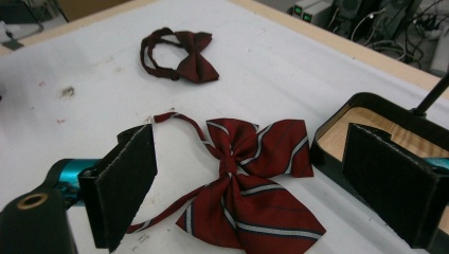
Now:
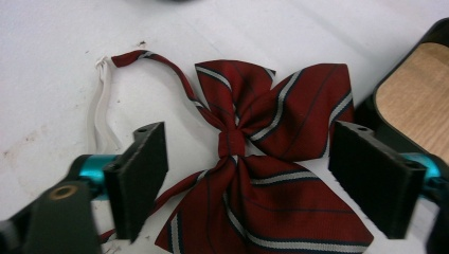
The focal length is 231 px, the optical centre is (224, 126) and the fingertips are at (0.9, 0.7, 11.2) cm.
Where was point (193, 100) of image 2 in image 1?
[203, 140]
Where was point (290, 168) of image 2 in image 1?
[266, 182]
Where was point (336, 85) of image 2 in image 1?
[296, 131]
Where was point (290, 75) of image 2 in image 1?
[266, 126]
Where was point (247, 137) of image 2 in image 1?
[238, 162]
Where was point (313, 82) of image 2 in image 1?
[280, 129]
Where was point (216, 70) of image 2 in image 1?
[220, 123]
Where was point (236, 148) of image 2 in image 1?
[230, 169]
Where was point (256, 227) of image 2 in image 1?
[242, 216]
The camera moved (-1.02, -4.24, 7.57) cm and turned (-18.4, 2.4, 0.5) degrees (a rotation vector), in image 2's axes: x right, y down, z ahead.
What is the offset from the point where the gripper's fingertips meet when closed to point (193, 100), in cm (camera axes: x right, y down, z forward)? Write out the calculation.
Match in image 1: (203, 140)
Lens distortion: small
Corrected for the turn = (203, 140) rotated by (18.4, -2.4, -0.5) degrees = (192, 65)
Parallax in y = 65 - 100 = -35 px
Pixels from centre = 65 - 126 = -61 px
Depth = (focal length · move down - pixels from centre · move ahead) / parallax = (231 · (-4.24) - (-61) · 7.57) / (-35) = (-979.44 - (-461.77)) / (-35) = -517.67 / (-35) = 14.8 cm
Right of the camera = (x - centre x) · depth / focal length = (193 - 224) · 14.8 / 231 = -2.0 cm
Down from the camera = (y - centre y) · depth / focal length = (100 - 126) · 14.8 / 231 = -1.7 cm
From the fingertips = (right, down, depth) - fingertips = (-2.0, -1.7, 14.8) - (0.9, 0.7, 11.2) = (-2.9, -2.4, 3.6) cm
Between the fingers? no
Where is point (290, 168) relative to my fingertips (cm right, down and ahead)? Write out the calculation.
Match in image 1: (266, 182)
Lens distortion: small
Corrected for the turn = (266, 182) rotated by (18.4, -2.4, -0.5) degrees = (255, 106)
Parallax in y = 106 - 168 = -62 px
Pixels from centre = 106 - 126 = -20 px
Depth = (focal length · move down - pixels from centre · move ahead) / parallax = (231 · (-4.24) - (-20) · 7.57) / (-62) = (-979.44 - (-151.4)) / (-62) = -828.04 / (-62) = 13.4 cm
Right of the camera = (x - centre x) · depth / focal length = (290 - 224) · 13.4 / 231 = 3.8 cm
Down from the camera = (y - centre y) · depth / focal length = (168 - 126) · 13.4 / 231 = 2.4 cm
From the fingertips = (right, down, depth) - fingertips = (3.8, 2.4, 13.4) - (0.9, 0.7, 11.2) = (2.9, 1.7, 2.2) cm
Between the fingers? no
